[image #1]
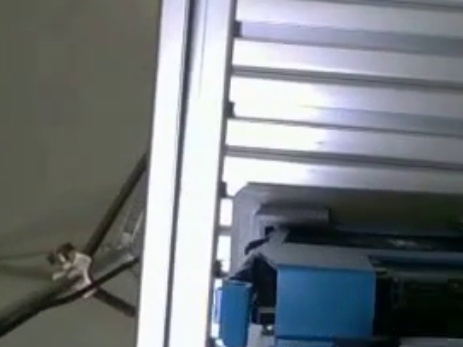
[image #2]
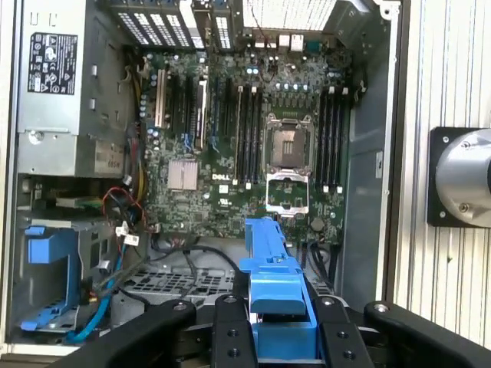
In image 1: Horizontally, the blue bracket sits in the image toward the right.
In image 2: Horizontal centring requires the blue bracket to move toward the right.
